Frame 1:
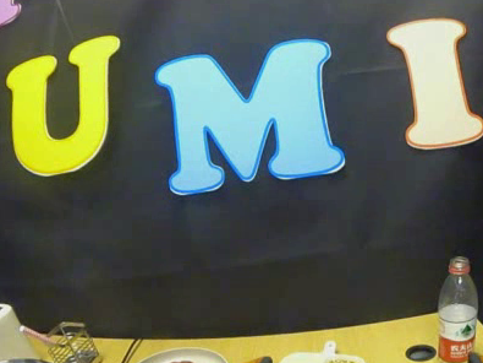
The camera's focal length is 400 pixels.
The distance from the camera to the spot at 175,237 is 818 millimeters.
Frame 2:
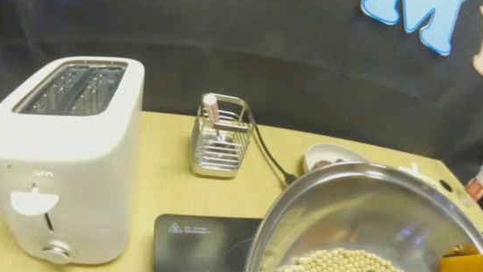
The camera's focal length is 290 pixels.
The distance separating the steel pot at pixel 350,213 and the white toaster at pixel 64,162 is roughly 240 millimeters.
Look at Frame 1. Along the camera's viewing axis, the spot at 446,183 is 702 millimeters out.
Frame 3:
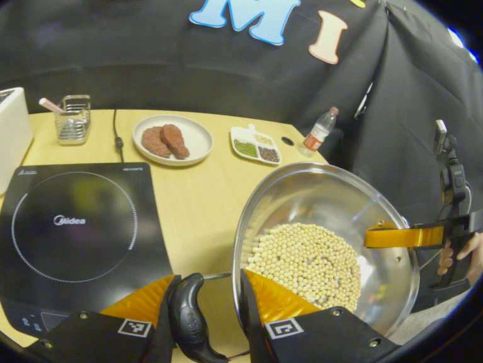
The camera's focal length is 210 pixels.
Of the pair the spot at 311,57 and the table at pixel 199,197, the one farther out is the spot at 311,57.
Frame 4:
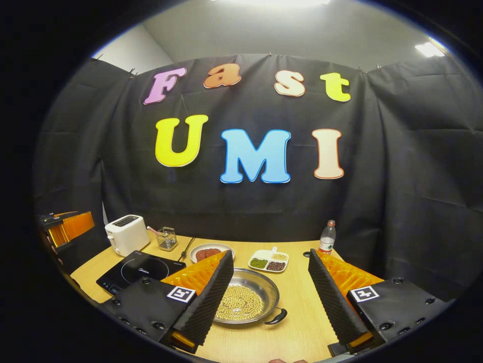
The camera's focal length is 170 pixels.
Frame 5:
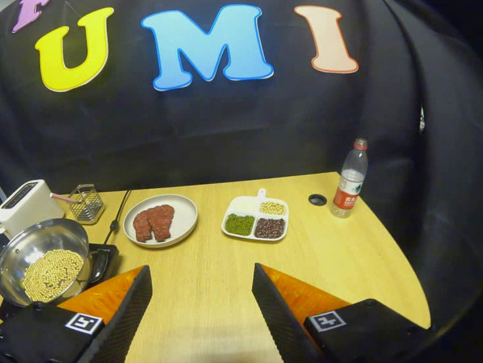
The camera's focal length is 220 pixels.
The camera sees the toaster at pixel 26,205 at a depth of 349 millimeters.
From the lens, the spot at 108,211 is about 573 millimeters away.
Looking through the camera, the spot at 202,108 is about 582 millimeters away.
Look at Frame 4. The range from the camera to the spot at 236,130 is 803 millimeters.
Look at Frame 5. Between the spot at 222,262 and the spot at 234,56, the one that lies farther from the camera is the spot at 234,56.
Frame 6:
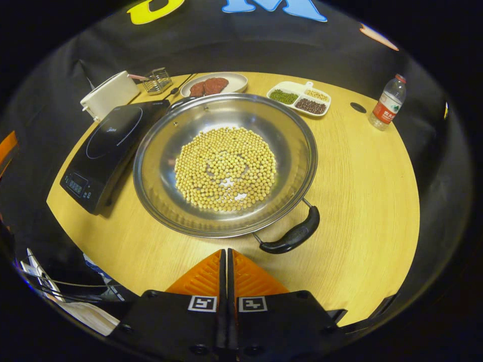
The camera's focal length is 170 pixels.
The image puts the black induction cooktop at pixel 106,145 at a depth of 274 millimeters.
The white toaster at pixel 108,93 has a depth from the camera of 348 millimeters.
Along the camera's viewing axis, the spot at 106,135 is 295 millimeters out.
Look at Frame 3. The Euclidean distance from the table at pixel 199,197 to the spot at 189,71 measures 363 millimeters.
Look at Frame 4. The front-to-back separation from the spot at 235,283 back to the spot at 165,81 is 374 millimeters.
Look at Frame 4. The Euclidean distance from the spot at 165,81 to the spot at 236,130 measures 731 millimeters.
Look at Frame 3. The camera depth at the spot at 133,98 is 433 millimeters.
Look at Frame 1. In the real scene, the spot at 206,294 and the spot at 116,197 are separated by 302 millimeters, point to point.
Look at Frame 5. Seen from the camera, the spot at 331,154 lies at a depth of 706 millimeters.
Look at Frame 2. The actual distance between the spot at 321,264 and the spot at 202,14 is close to 315 millimeters.
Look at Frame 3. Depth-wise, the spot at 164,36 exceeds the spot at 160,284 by 202 millimeters.
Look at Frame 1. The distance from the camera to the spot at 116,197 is 833 millimeters.
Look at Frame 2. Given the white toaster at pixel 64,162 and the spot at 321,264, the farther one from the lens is the spot at 321,264.
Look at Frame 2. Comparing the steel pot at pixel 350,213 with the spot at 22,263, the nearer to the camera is the spot at 22,263.
